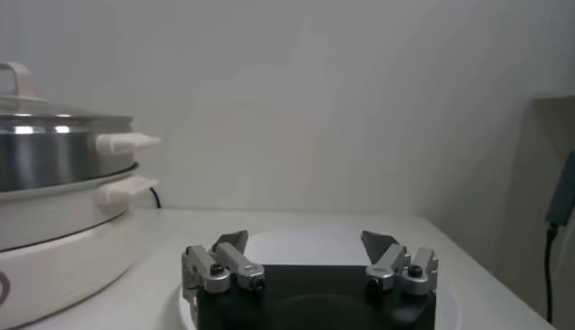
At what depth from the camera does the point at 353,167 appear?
69.4 centimetres

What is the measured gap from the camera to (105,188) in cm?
36.0

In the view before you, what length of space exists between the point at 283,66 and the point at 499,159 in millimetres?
541

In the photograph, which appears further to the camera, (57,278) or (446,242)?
(446,242)

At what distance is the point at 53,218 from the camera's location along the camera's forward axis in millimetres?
319

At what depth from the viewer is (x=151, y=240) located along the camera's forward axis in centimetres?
55.0

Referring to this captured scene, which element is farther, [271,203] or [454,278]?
[271,203]

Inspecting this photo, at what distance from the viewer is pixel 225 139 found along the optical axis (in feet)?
2.285

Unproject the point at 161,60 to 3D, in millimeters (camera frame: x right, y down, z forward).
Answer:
(-287, -237, 680)

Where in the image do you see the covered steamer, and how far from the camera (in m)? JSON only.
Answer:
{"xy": [50, 180], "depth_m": 0.309}

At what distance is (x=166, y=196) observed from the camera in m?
0.727

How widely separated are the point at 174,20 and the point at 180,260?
51.5 cm

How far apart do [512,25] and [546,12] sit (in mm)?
68

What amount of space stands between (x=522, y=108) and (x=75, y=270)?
2.847 ft

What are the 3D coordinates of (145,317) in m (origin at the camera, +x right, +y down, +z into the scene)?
(-0.162, 0.175, 0.340)

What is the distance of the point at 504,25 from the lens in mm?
627

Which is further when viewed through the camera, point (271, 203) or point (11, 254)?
point (271, 203)

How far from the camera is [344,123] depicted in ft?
2.223
